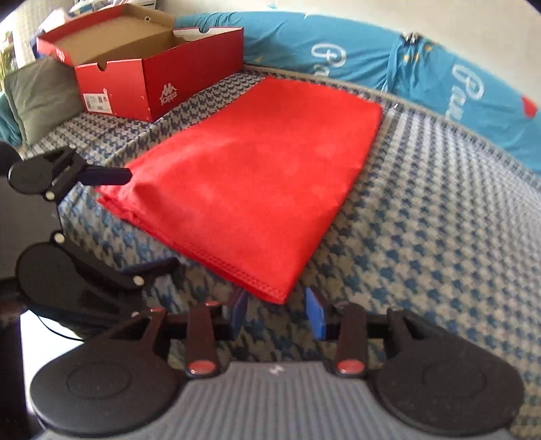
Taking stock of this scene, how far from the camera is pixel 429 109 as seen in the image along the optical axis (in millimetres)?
412

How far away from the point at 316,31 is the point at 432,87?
287mm

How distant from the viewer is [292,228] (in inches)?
7.95

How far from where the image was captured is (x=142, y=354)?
0.184 ft

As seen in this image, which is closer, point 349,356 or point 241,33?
point 349,356

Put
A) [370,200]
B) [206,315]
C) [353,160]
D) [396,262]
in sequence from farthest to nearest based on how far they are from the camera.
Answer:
[353,160] > [370,200] > [396,262] > [206,315]

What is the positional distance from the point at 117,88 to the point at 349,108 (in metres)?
0.400

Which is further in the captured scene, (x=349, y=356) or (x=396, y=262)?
(x=396, y=262)

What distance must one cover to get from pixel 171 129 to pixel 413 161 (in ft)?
1.184

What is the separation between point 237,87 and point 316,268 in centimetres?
43.4

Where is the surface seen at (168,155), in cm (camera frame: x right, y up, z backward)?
(-12.7, 9.2, -26.7)

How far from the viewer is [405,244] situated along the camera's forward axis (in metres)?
0.215

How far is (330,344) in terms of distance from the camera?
15.9cm

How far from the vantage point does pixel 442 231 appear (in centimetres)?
23.0

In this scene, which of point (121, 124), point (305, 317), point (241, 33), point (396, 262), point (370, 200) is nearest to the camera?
point (305, 317)

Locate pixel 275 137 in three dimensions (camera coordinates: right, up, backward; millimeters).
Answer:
(-1, 122, -304)

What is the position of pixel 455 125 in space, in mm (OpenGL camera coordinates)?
(377, 228, -393)

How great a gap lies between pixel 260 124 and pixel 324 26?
1.173 feet

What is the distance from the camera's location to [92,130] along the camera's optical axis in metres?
0.344

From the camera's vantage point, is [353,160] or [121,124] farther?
[121,124]

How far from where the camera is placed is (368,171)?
0.286 metres

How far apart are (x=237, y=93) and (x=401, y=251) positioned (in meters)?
0.413

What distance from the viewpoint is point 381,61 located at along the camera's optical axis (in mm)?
411
